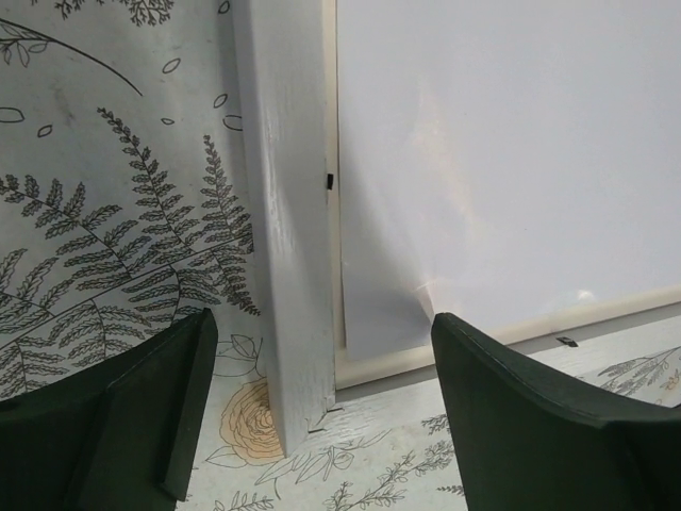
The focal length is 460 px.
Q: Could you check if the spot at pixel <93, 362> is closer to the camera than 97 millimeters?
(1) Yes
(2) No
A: 2
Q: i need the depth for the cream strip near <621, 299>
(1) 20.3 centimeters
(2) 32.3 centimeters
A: 1
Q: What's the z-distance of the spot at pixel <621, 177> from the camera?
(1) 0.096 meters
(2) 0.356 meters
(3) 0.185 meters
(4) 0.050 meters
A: 3
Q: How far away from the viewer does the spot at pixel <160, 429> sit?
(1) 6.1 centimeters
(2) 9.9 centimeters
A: 2
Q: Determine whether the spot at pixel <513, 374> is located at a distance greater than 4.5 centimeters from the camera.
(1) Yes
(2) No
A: 1
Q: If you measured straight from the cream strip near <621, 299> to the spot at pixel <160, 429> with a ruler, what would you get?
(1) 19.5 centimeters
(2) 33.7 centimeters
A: 1
